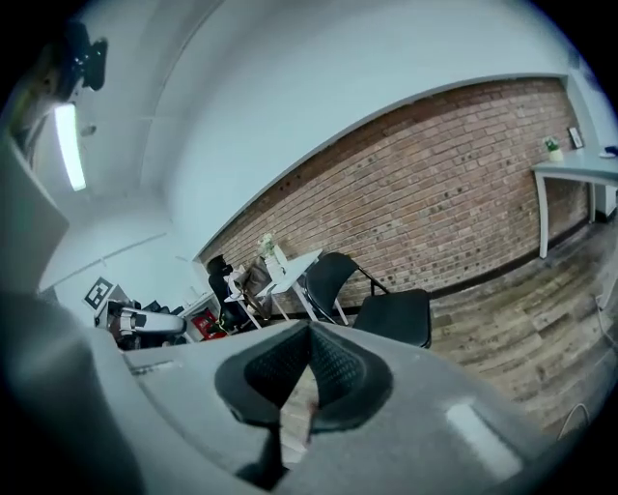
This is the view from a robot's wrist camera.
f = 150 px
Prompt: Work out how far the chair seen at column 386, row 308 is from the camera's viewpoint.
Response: around 72.1 centimeters

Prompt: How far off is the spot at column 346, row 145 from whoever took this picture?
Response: around 88.4 centimeters

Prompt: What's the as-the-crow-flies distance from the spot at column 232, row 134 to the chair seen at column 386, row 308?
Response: around 179.5 centimeters

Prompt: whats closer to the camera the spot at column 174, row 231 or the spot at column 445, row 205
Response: the spot at column 445, row 205

